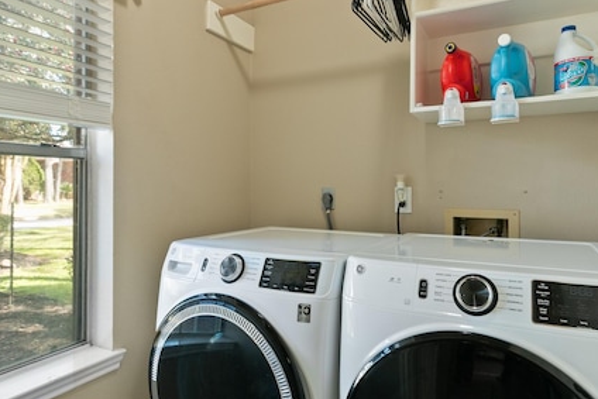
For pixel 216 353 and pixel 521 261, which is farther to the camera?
pixel 216 353

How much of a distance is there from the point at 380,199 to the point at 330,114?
0.47 m

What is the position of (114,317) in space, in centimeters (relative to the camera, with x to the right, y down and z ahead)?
(-66, 43, 152)

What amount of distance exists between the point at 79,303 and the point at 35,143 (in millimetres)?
592

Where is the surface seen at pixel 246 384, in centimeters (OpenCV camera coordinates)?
(-15, 53, 122)

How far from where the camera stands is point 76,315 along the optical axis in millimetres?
1534

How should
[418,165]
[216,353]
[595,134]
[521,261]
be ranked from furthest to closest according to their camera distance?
[418,165], [595,134], [216,353], [521,261]

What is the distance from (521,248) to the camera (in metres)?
1.25

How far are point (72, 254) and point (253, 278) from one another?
0.75m

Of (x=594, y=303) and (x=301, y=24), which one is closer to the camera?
(x=594, y=303)

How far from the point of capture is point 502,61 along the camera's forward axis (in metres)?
1.41

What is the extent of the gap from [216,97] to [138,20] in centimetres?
49

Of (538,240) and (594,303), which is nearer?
(594,303)

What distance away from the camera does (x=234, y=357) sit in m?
1.23

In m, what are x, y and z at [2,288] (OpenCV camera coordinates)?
(-0.93, 0.28, 1.32)

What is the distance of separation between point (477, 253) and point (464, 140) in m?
0.69

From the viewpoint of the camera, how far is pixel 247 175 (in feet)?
7.26

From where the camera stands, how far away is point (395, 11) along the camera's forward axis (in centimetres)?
153

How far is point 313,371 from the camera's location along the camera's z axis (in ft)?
3.63

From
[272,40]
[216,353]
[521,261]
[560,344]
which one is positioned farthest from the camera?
[272,40]

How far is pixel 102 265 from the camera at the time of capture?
1517 millimetres

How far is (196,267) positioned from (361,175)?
916 mm

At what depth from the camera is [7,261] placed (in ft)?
4.35
